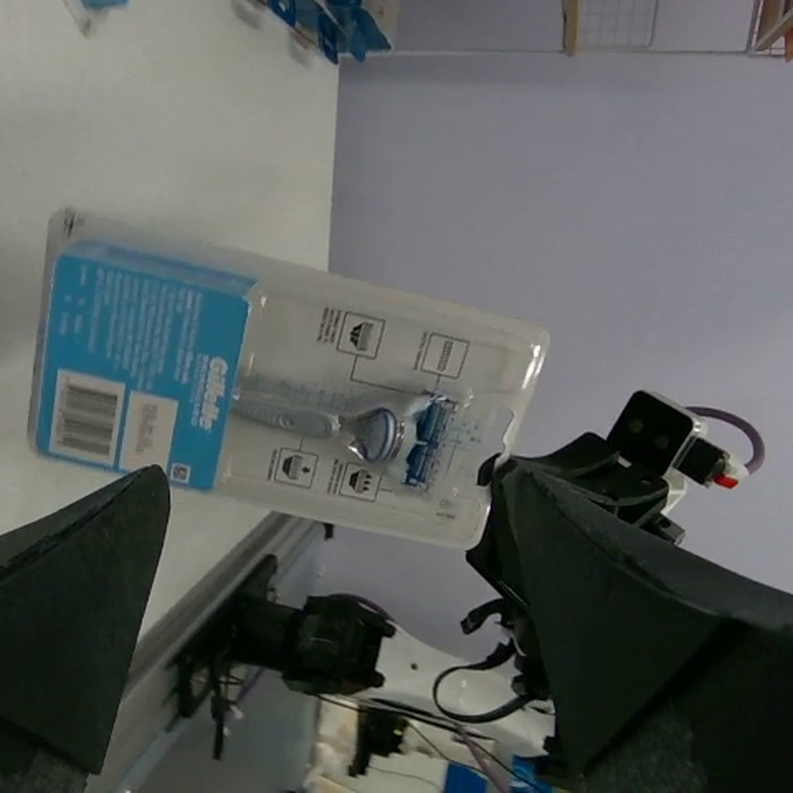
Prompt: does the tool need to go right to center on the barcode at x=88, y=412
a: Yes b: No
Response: b: No

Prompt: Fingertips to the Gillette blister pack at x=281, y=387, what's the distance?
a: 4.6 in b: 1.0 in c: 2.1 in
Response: a: 4.6 in

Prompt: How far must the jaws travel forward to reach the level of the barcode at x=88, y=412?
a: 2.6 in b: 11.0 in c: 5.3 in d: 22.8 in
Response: a: 2.6 in

